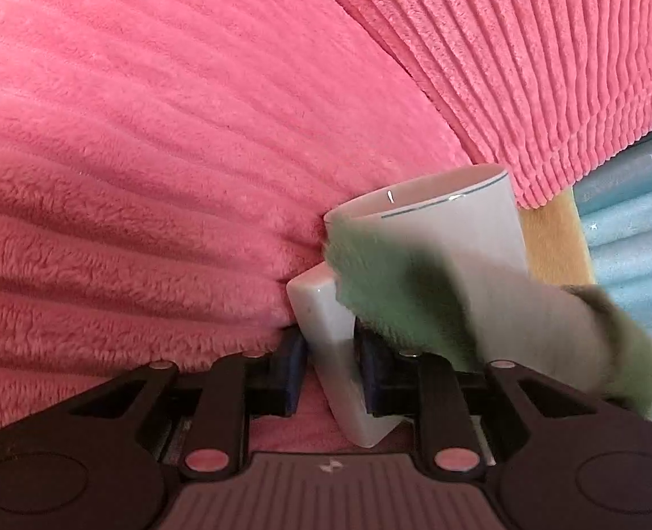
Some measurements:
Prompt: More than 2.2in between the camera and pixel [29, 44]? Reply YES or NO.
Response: YES.

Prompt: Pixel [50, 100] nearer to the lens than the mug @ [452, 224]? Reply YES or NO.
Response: YES.

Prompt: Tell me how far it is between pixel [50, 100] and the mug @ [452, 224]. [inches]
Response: ~4.8in.

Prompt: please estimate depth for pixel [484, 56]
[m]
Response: ~0.338m.

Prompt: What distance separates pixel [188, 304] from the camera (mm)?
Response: ~113mm.

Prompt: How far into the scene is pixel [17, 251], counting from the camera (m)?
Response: ~0.075m.

